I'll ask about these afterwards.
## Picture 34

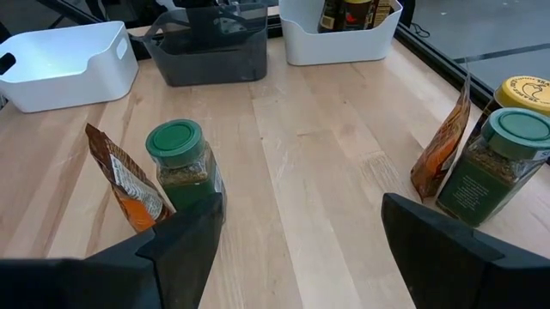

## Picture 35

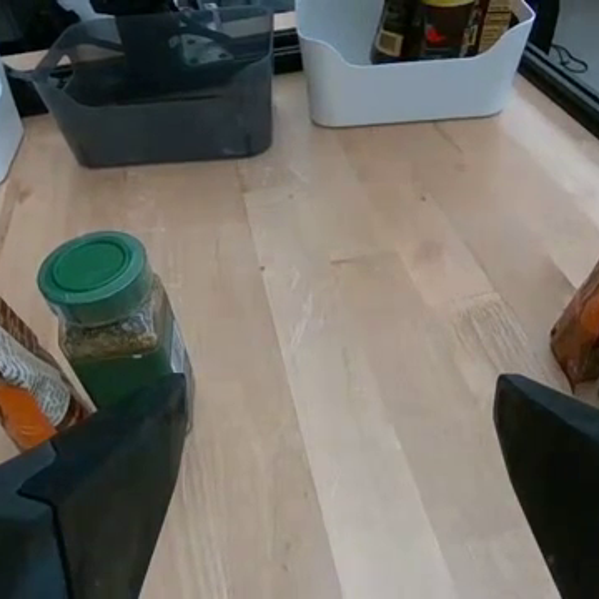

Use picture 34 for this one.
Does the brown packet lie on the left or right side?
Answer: right
